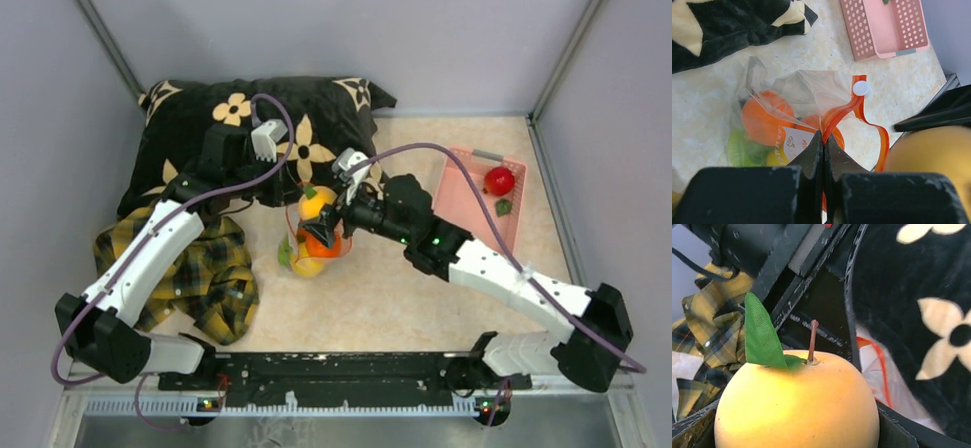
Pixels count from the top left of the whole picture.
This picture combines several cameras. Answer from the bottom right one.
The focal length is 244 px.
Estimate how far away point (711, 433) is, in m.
0.112
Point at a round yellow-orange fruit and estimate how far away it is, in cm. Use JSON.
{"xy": [797, 437], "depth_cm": 8.9}
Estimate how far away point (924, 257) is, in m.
0.364
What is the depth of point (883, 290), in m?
0.414
